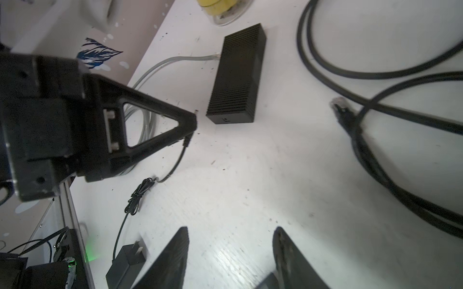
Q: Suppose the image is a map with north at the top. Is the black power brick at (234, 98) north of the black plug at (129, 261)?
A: yes
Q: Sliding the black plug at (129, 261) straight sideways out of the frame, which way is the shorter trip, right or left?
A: left
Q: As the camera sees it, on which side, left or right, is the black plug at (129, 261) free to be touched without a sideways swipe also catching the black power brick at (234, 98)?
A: left
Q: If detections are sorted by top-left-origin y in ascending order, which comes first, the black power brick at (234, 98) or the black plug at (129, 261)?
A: the black power brick
